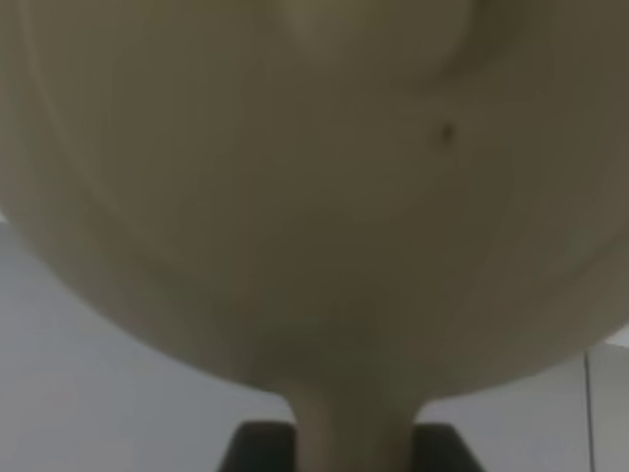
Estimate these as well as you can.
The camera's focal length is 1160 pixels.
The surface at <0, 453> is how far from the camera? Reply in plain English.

From the viewpoint of this photo, the surface at <0, 453> is 41.7cm away.

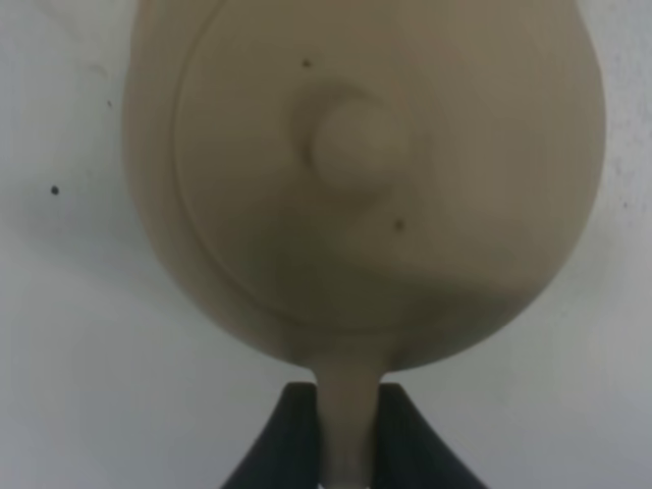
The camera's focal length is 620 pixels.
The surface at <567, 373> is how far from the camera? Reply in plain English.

From the viewpoint of this photo, the surface at <567, 373> is 17.8cm away.

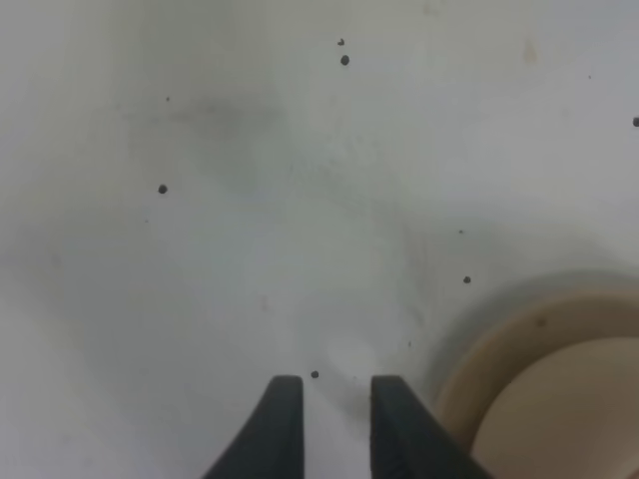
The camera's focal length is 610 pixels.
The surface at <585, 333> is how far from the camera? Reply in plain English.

From the viewpoint of this photo, the surface at <585, 333> is 18.2cm away.

